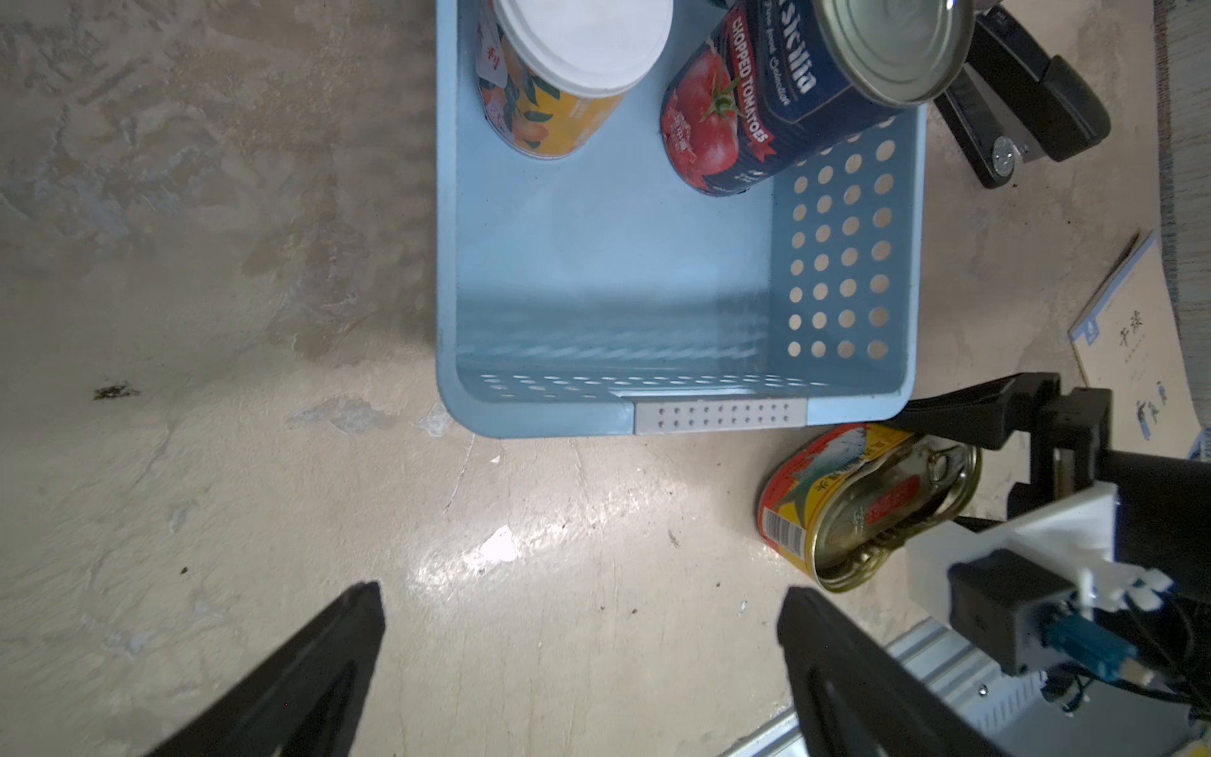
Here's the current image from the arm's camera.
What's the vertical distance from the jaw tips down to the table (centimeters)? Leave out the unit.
12.8

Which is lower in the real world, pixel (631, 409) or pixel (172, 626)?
pixel (172, 626)

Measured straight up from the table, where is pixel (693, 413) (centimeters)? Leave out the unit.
8.4

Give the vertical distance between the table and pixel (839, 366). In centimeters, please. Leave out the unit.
5.1

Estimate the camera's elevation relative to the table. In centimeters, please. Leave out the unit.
21.5

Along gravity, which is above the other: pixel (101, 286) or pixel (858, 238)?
pixel (858, 238)

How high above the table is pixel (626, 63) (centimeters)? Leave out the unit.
7.6

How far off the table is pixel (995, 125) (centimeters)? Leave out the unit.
1.9

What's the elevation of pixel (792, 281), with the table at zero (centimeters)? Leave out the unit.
1.6

